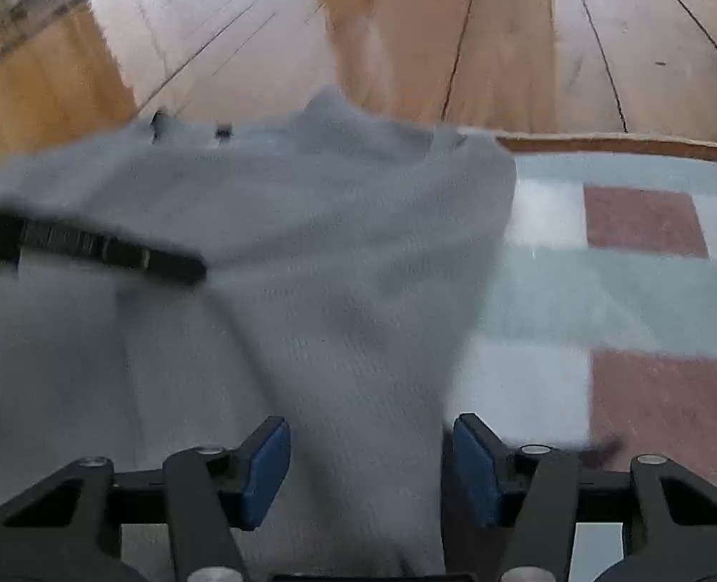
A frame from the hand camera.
How much more distant than the checked blanket seen at [649, 270] is the spot at pixel [521, 136] (meters)? Format: JSON
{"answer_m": 0.097}
What is the distance between the camera and the spot at pixel [189, 472] (meters)? Format: JSON
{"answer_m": 0.086}
depth of the spot at pixel [399, 313]
[meters] Format: JSON
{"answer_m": 0.235}
How far off is the spot at pixel [551, 137] from whoever took this picture (meters)? Format: JSON
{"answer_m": 0.324}
